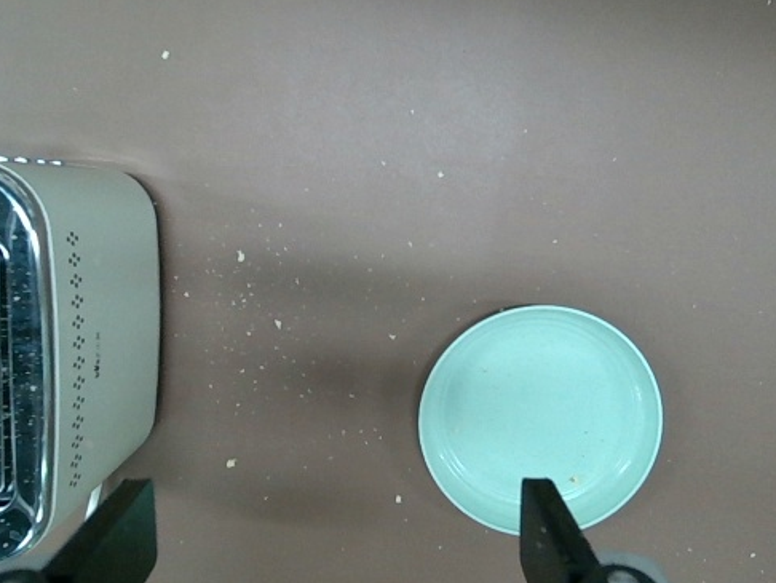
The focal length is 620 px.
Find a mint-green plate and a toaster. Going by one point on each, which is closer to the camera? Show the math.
Mint-green plate: pixel (542, 393), depth ≈ 52.1 cm
Toaster: pixel (13, 281), depth ≈ 34.7 cm
Compare the depths: 34.7 < 52.1
Closer: toaster
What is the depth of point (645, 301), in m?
0.514
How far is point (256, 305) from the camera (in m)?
0.530
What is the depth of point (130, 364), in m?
0.466
